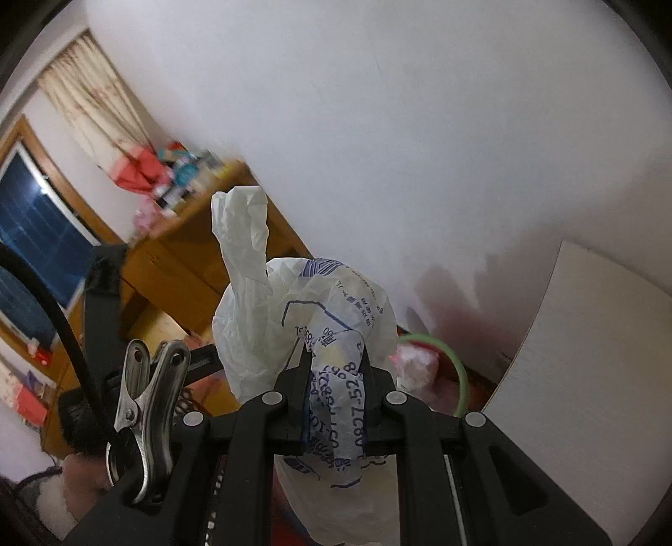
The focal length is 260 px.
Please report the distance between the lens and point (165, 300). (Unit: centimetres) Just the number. 157.1
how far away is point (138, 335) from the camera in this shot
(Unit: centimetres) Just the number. 184.6
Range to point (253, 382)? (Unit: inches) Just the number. 4.7
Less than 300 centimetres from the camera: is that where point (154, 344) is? Yes.
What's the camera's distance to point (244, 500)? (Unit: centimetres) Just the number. 4.1
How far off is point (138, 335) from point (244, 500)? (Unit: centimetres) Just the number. 257.1
